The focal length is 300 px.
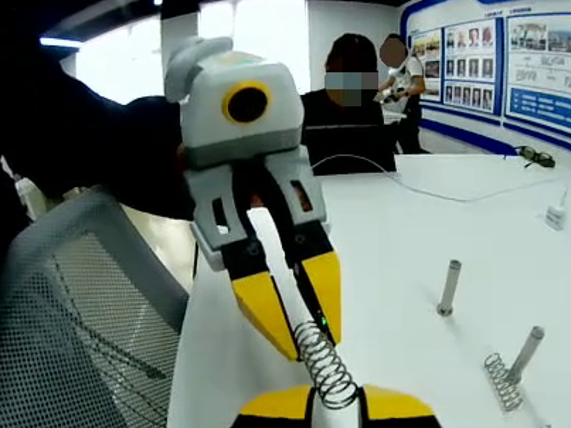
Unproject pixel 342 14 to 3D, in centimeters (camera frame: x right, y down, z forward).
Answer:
(74.1, -323.5, 397.7)

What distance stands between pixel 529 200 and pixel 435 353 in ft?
1.642

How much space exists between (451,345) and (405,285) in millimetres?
94

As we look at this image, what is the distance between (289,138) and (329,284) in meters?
0.096

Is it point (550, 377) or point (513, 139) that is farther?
point (513, 139)

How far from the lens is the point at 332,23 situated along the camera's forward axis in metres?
4.026

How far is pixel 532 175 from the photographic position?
0.645 meters

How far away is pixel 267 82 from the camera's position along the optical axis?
0.152 metres

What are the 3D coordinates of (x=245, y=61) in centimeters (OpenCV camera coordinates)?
(-2.5, -8.7, 15.5)

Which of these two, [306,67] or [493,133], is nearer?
[493,133]

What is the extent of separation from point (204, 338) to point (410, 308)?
0.671 ft

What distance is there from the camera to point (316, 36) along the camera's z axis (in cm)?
409.8

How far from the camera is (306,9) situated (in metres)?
3.915

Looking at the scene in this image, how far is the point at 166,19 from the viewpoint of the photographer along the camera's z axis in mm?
3848

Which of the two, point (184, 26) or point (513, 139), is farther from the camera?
point (184, 26)

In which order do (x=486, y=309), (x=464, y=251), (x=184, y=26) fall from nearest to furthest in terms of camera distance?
(x=486, y=309)
(x=464, y=251)
(x=184, y=26)

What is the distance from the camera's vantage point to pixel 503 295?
0.826 ft

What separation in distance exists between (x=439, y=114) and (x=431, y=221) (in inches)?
143.76

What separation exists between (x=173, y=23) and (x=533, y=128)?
504.5cm

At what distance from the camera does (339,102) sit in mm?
1072

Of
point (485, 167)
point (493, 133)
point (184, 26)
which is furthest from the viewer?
point (184, 26)

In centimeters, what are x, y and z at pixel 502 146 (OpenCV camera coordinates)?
(206.8, -73.4, 231.2)

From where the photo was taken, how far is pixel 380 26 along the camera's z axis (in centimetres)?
403.5
